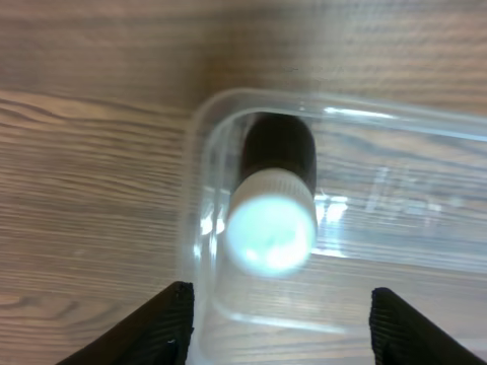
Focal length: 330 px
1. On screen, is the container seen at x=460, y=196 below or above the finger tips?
Above
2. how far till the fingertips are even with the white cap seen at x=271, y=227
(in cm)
1.3 cm
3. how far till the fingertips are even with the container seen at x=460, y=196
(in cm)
13.0 cm
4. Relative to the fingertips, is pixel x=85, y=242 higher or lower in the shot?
Higher
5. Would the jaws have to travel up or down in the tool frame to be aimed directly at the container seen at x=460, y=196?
Down
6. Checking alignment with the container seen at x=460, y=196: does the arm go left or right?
Right
